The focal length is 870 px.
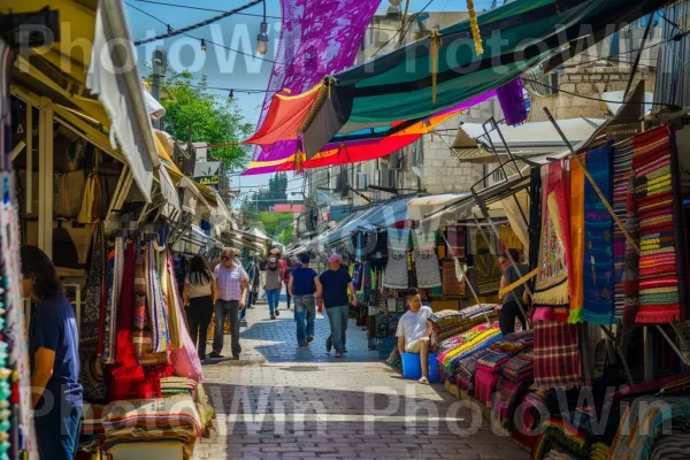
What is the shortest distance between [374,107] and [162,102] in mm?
18992

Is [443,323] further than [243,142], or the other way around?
[443,323]

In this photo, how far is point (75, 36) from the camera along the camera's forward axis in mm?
3314

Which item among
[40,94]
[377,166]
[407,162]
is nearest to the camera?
[40,94]

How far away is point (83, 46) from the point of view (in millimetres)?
3318

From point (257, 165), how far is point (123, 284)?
6.16 meters

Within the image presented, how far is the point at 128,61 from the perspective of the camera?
307cm

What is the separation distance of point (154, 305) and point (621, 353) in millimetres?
3860

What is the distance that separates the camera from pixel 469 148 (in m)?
10.1

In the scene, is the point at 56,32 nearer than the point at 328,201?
Yes

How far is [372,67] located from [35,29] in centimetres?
403

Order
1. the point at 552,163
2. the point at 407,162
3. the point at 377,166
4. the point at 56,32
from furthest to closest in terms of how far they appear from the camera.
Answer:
1. the point at 377,166
2. the point at 407,162
3. the point at 552,163
4. the point at 56,32

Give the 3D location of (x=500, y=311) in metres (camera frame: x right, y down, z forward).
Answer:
(2.09, 1.09, 11.73)

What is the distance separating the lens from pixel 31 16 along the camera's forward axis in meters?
2.83

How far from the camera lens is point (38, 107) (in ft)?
20.2

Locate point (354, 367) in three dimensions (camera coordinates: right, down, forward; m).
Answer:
(0.16, 2.20, 13.95)

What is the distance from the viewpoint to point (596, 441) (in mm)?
6281

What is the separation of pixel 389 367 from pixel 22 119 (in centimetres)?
868

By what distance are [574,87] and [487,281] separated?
549 centimetres

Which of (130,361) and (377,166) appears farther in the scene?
(377,166)

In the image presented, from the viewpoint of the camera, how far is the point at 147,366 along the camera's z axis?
7.53 meters

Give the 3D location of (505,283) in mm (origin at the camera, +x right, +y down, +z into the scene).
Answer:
(2150, 717, 11695)

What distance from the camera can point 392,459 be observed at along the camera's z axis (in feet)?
25.0
